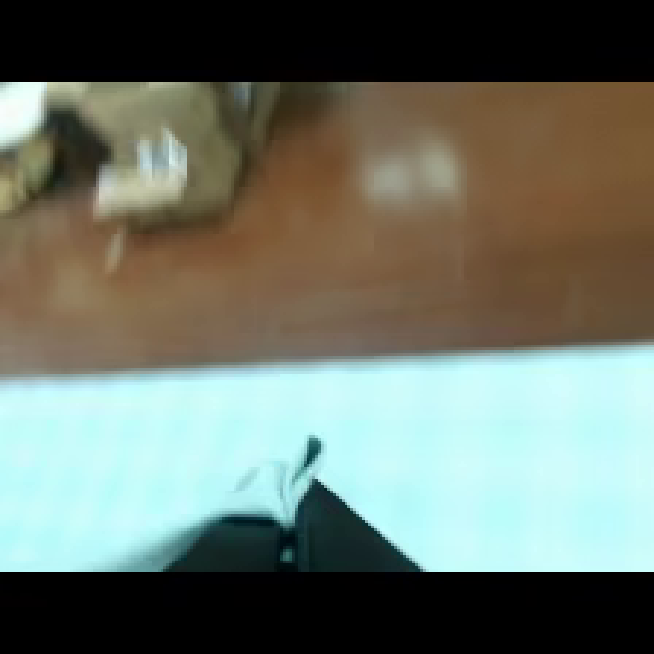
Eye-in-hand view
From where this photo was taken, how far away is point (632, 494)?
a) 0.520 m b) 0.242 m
a
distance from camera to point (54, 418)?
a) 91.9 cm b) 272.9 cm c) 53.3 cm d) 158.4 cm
a
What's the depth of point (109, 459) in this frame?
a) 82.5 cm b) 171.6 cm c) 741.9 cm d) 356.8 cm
a
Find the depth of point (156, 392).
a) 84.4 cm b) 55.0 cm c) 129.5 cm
a
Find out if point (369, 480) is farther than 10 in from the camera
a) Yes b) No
a
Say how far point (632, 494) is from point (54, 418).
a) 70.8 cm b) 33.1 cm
a
